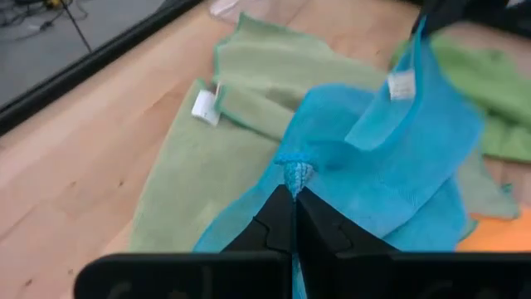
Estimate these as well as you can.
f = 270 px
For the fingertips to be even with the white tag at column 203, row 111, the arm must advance 0.226m.
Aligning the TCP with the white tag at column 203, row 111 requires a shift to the left.
